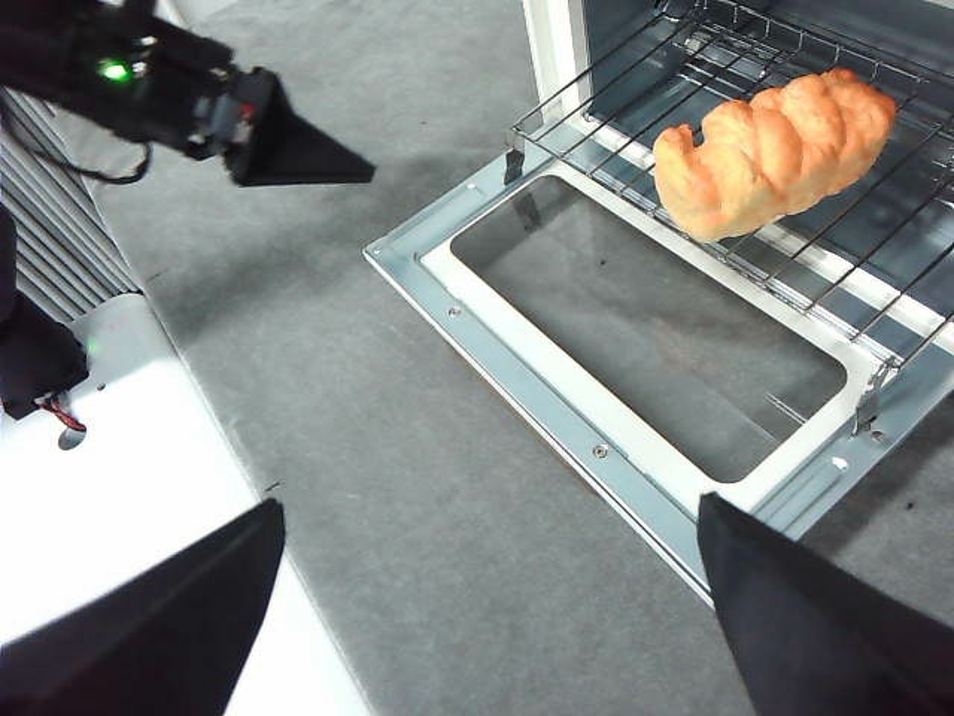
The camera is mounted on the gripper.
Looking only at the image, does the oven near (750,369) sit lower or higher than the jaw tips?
higher
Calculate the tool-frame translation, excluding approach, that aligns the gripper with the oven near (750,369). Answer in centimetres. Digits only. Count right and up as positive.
[+14.5, -7.0]
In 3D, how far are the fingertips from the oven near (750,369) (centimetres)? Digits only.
29.1
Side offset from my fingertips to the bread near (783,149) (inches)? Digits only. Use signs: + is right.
+5.1
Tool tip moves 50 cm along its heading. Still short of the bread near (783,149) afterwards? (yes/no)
no
